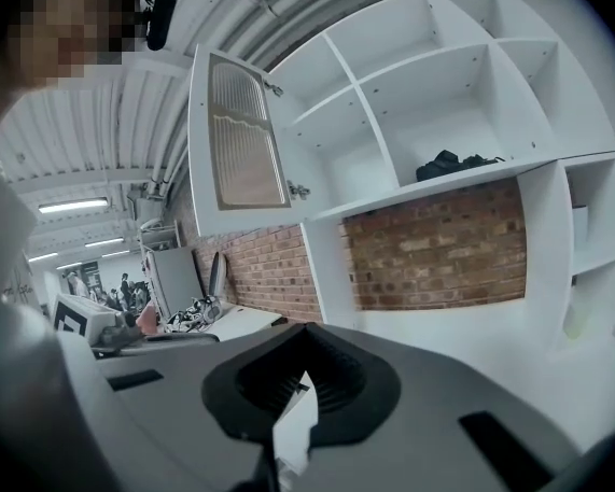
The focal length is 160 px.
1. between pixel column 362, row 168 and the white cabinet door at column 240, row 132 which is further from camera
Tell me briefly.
Pixel column 362, row 168 is more distant.
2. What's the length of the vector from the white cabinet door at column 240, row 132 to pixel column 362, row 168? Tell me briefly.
Looks like 17.4 inches.
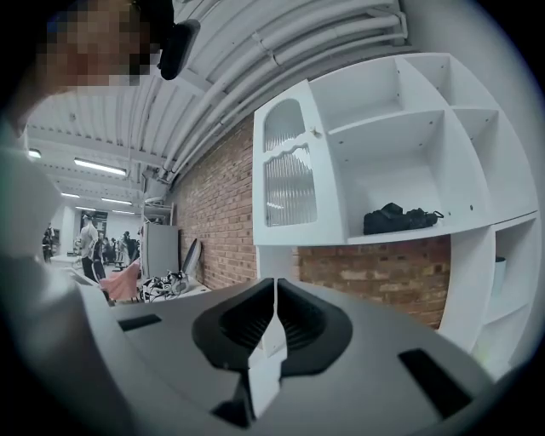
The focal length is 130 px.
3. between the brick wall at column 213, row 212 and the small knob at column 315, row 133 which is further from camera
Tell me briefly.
The brick wall is more distant.
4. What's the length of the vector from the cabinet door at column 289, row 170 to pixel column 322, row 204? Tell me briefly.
Looks like 6.4 inches.
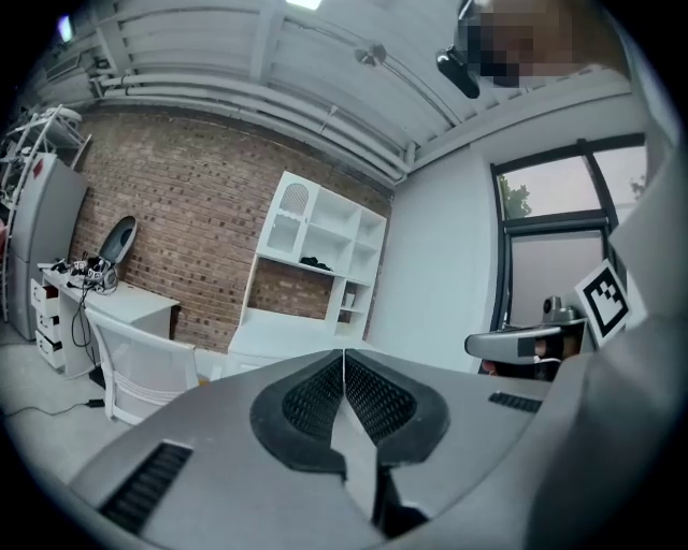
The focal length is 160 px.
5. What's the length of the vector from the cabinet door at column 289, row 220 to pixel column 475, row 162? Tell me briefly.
Looks like 67.4 inches.
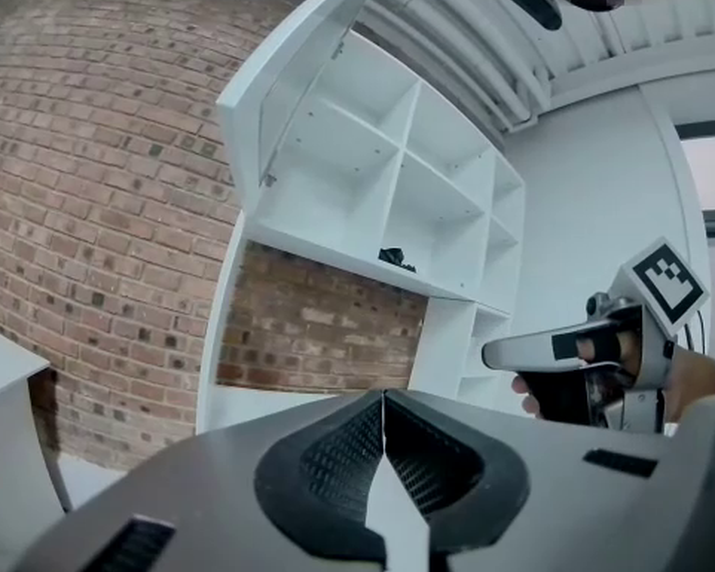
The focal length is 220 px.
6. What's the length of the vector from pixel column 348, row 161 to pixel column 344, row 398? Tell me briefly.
Looks like 27.5 inches.
